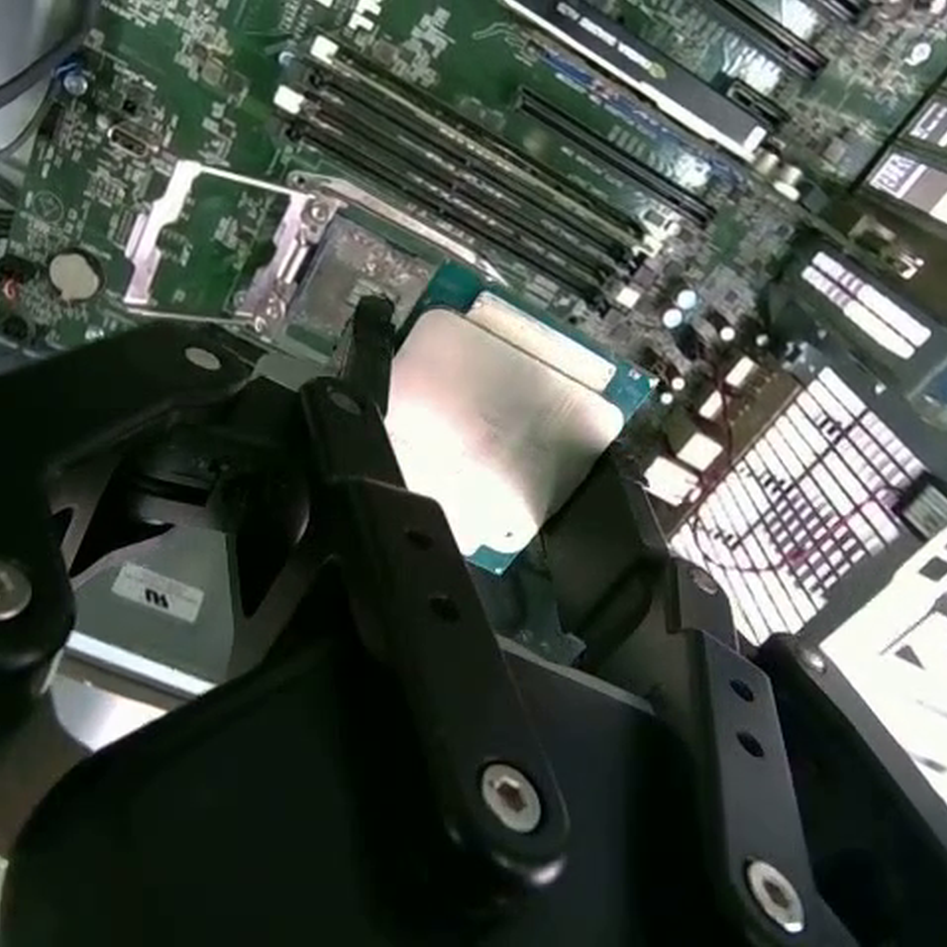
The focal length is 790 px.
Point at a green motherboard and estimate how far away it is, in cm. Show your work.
Position in the image: (438, 109)
Edges: (28, 177), (856, 177)
Size in the image = 856 − 28 = 828 px
Actual size ≈ 32.4 cm
Distance = focal length × actual size / size in the image = 790 × 32.4 / 828 = 30.9 cm
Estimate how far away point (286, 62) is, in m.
0.277
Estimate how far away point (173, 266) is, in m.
0.326
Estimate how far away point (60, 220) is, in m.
0.317
